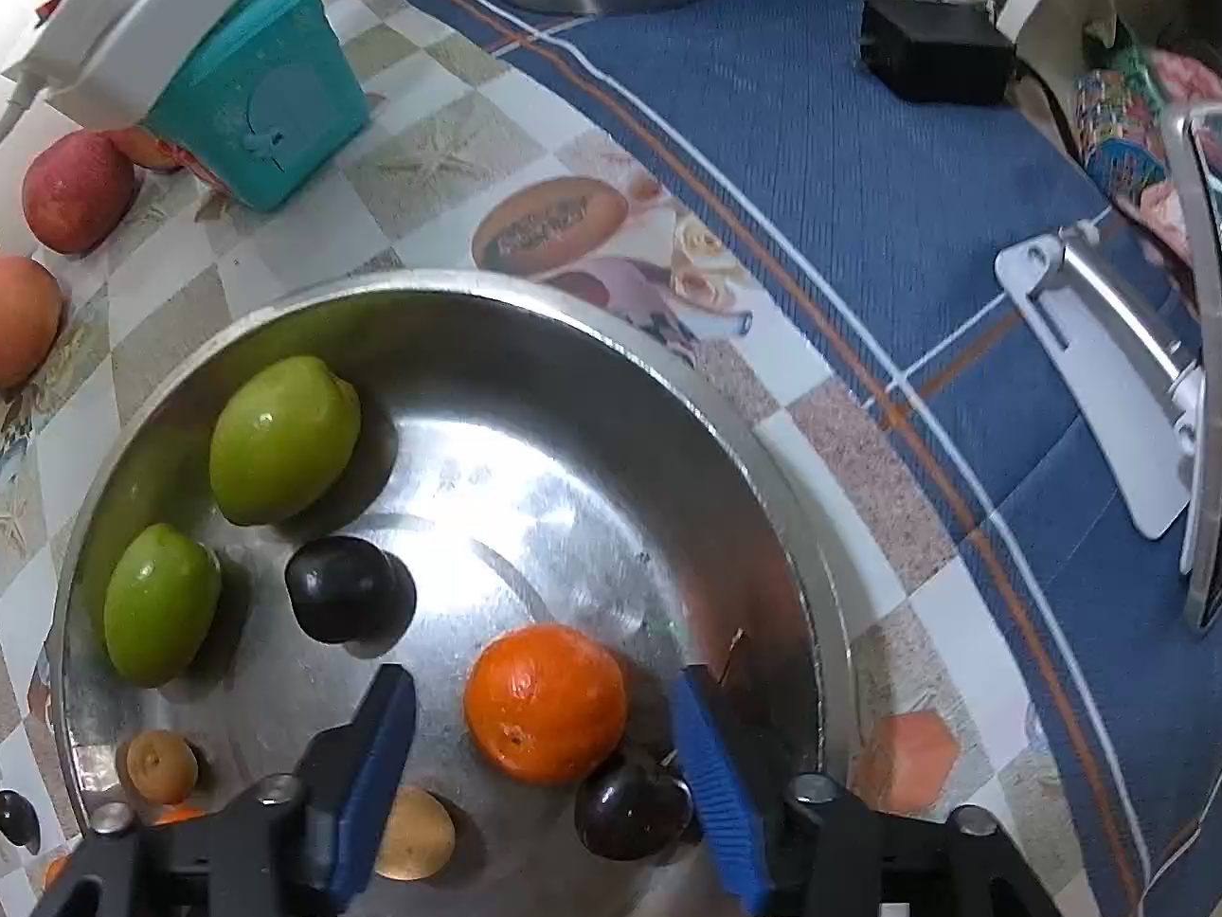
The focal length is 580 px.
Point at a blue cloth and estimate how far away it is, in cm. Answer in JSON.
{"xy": [891, 200], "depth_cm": 15.1}
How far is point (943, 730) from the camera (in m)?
0.120
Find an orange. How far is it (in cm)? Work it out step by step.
Pixel: (544, 696)
Edges: (480, 654), (610, 752)
Apparent size = √((610 − 480)² + (752 − 654)²) = 163 px
Real size ≈ 3.5 cm
Distance from the camera = focal length × real size / apparent size = 580 × 3.5 / 163 = 12.5 cm
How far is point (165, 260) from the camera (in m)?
0.208
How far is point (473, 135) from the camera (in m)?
0.185
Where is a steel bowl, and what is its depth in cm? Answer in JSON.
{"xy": [544, 465], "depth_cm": 15.3}
